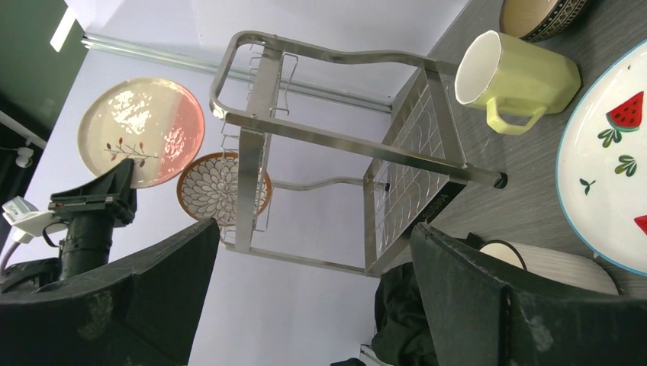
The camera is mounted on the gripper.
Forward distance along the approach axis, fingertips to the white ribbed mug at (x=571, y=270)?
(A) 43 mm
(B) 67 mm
A
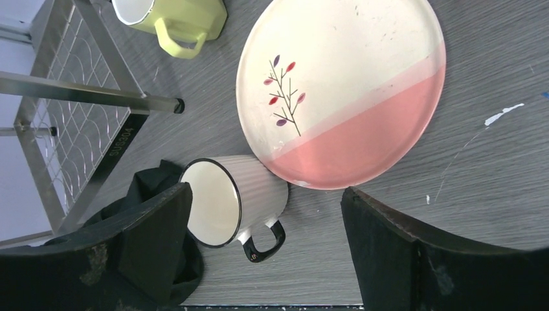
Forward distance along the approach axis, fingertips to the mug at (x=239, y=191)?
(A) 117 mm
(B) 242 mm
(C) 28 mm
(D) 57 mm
D
